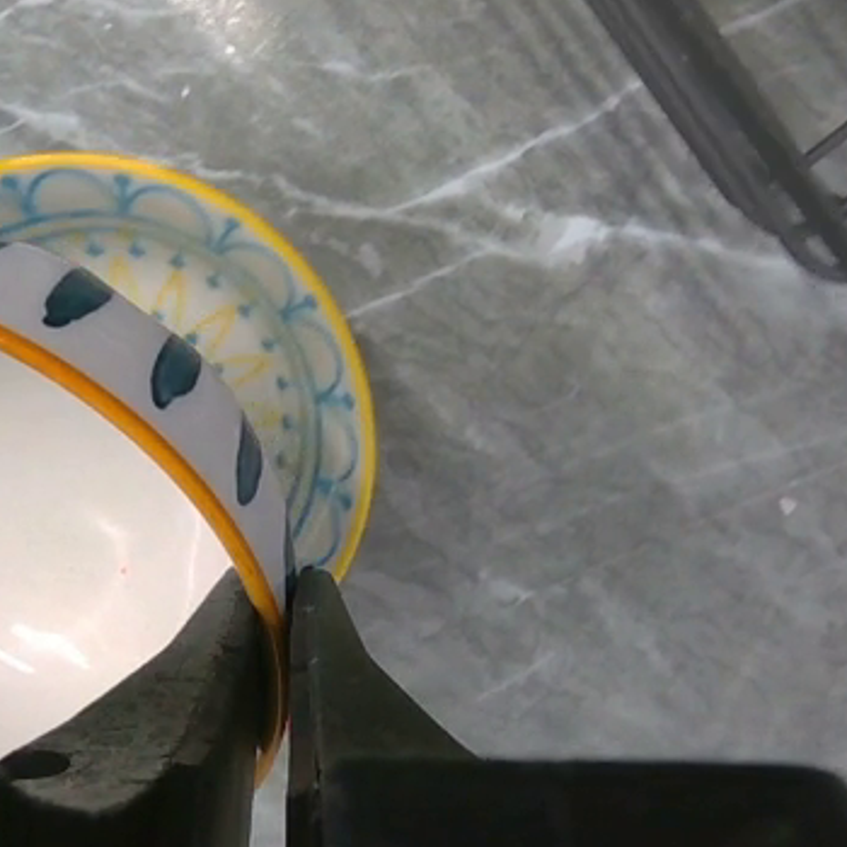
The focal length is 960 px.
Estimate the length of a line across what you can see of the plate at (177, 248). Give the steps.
True span ≈ 9.5 cm
Opposite edges: (7, 160), (373, 469)
Span in pixels = √((373 - 7)² + (469 - 160)²) = 479 px
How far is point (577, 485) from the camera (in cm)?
27.7
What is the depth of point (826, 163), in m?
0.251
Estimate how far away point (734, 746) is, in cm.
29.9
